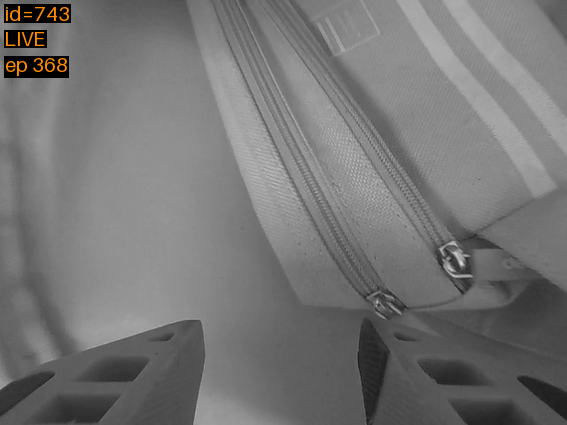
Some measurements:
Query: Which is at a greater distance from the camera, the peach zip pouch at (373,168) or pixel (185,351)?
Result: The peach zip pouch at (373,168)
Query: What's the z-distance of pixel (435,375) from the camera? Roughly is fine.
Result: 73 millimetres
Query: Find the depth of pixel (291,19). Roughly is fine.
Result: 125 millimetres
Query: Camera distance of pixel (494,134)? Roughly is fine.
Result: 110 millimetres
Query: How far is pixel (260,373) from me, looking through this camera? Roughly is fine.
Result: 134 millimetres
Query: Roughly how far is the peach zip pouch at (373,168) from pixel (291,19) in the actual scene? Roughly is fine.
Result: 63 millimetres
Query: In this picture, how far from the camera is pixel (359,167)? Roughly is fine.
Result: 109 millimetres
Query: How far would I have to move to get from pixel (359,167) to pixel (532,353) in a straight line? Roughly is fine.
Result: 84 millimetres
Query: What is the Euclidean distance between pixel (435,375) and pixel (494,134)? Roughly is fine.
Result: 78 millimetres
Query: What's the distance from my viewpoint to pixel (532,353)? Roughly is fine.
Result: 114 millimetres
